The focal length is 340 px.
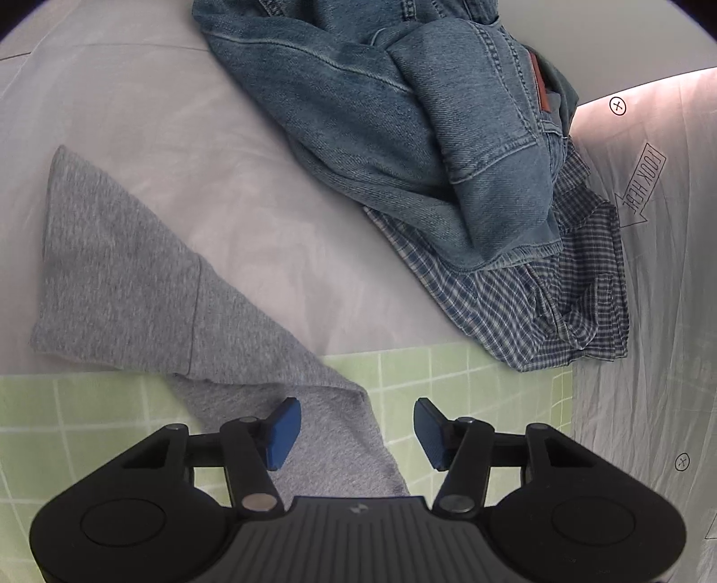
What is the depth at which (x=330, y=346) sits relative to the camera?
0.637 ft

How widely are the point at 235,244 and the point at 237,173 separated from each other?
0.042 metres

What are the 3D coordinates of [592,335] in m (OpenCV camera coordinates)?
(0.286, 0.009, 0.337)

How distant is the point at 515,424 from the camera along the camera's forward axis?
319 millimetres

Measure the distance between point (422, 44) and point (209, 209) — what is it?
16.2cm

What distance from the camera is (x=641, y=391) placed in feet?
1.177

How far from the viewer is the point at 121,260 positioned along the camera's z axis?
0.384ft

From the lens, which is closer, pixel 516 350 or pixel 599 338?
pixel 516 350

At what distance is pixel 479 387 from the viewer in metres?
0.278

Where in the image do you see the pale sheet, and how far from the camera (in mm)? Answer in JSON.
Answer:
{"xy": [179, 112], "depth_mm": 141}

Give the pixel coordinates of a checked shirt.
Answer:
[559,305]

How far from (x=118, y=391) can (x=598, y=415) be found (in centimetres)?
56.1

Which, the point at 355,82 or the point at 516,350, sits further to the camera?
the point at 516,350

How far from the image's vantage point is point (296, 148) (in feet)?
0.583

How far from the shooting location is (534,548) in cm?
4.3

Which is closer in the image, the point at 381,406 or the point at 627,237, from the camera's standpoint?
the point at 381,406

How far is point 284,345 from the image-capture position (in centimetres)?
16.3

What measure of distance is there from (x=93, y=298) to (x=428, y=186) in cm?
19.2

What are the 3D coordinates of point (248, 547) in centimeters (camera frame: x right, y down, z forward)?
(-1.9, 3.8, 4.7)
